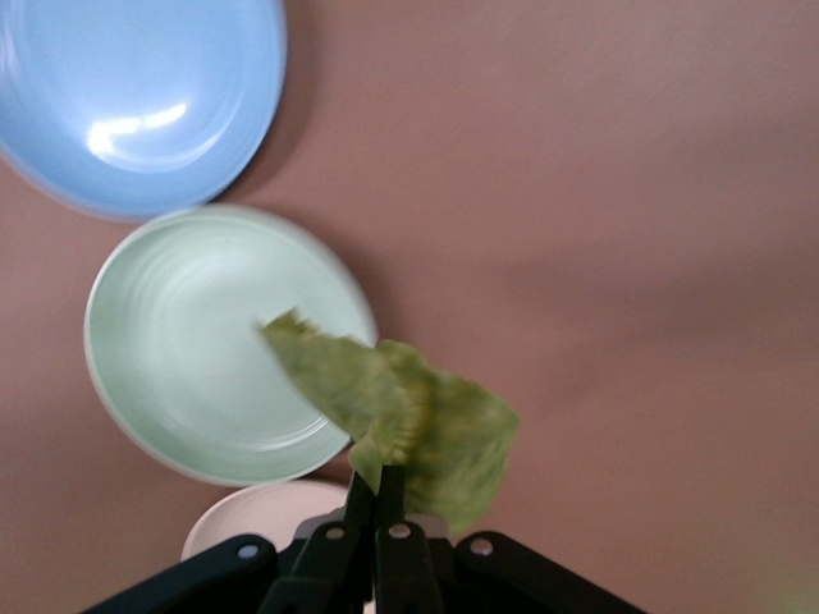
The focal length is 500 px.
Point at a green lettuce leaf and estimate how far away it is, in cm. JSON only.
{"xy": [416, 416], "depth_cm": 15.4}
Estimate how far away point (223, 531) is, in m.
0.391
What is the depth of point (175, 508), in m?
0.404
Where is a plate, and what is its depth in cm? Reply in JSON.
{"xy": [137, 105], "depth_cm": 30.5}
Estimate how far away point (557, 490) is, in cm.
37.5
